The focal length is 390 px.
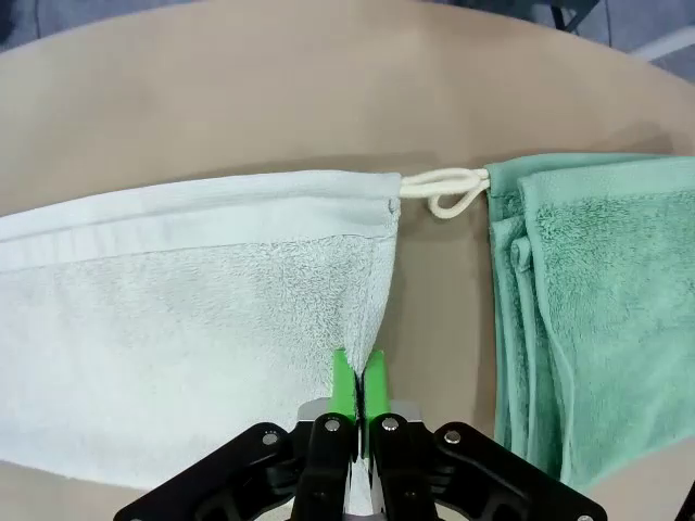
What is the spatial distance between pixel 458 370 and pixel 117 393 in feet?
0.615

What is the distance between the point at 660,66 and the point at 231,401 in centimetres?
33.9

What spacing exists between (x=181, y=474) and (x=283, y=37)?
191mm

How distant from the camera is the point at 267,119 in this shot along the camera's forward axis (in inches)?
7.06

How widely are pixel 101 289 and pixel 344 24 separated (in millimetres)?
183

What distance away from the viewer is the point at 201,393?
7.04 inches

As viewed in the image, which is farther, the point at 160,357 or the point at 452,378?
the point at 452,378

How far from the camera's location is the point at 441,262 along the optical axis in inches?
7.62

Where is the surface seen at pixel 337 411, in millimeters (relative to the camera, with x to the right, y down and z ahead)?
(-3, 41, 108)

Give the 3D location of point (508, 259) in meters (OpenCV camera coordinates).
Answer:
(0.079, -0.005, 0.184)

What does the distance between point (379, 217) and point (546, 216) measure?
0.277ft

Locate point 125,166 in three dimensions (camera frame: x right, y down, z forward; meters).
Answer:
(-0.118, -0.055, 0.179)

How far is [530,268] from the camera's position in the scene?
7.06 inches

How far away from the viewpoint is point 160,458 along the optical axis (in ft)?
0.610

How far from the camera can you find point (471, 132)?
7.24 inches

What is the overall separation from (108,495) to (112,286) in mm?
167

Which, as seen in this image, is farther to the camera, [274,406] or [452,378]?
[452,378]

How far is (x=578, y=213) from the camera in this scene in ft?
0.567

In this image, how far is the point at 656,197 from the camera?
0.167 m

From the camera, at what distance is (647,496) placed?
233 mm
